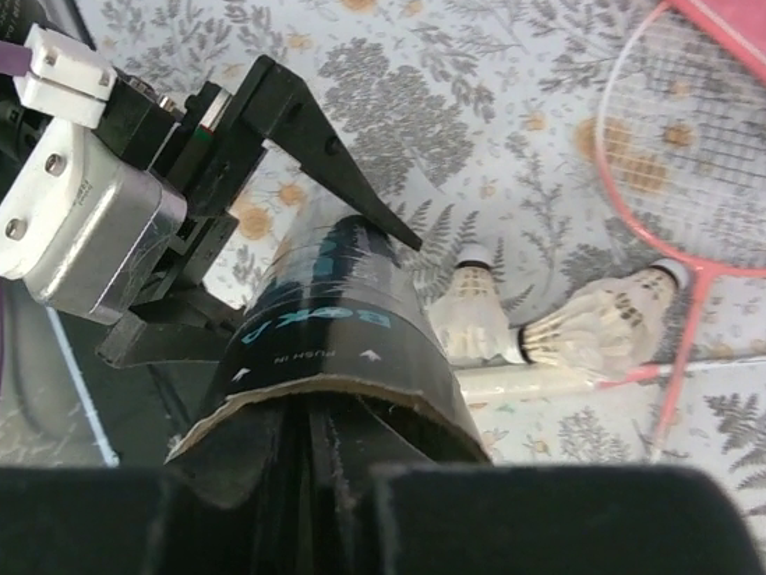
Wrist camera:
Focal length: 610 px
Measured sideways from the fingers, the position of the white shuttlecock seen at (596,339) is 8 inches right.
